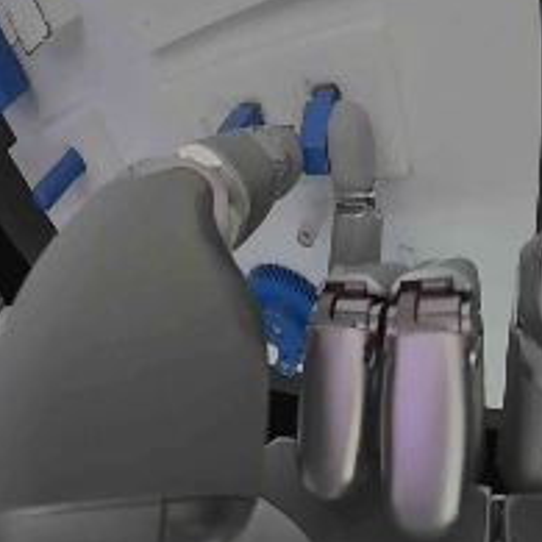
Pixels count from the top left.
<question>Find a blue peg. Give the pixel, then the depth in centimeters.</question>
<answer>column 318, row 134, 13 centimetres</answer>
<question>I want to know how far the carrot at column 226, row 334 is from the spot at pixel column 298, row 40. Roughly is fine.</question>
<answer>no carrot visible</answer>
